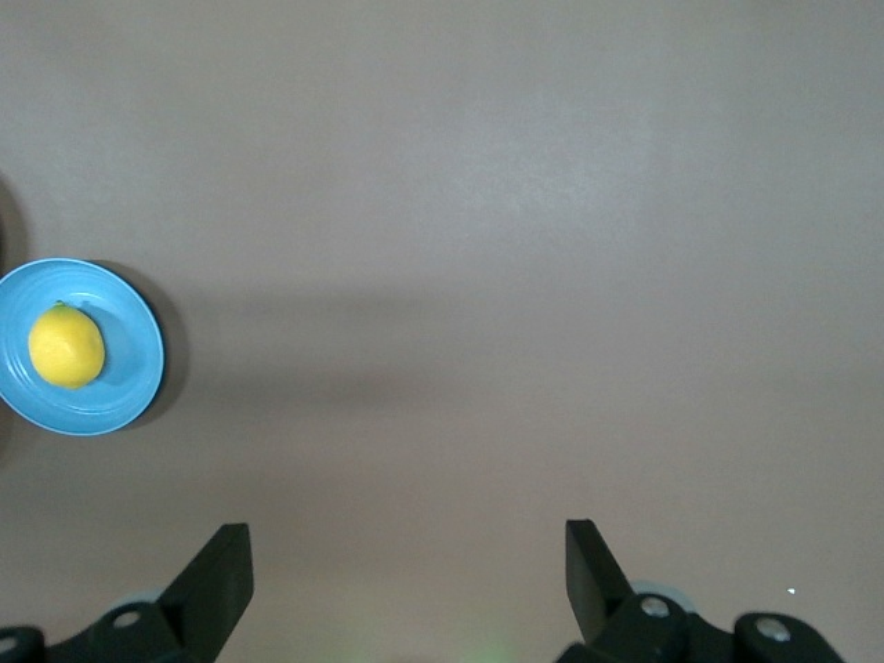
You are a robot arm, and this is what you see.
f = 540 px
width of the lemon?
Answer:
~7.9 cm
